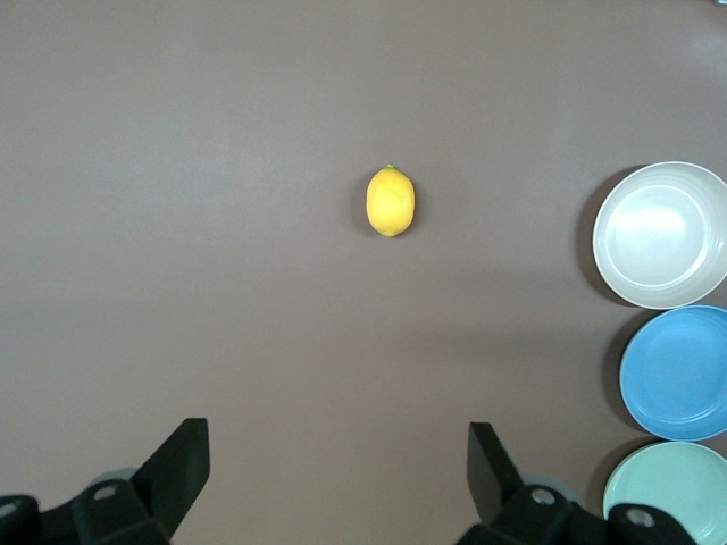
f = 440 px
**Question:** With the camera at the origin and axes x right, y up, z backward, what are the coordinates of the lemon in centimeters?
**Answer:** 2.9, 10.2, -55.0

